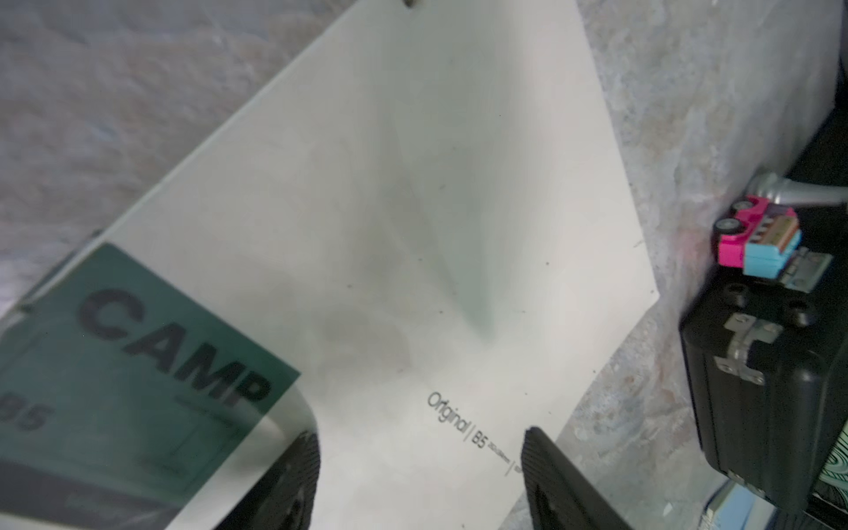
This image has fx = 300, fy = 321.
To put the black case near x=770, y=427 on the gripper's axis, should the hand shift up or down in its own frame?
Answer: Down
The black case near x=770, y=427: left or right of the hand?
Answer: Right
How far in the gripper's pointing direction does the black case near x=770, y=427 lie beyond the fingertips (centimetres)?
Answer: 6.9 cm
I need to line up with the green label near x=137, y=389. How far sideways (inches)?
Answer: Left by 2.8 in
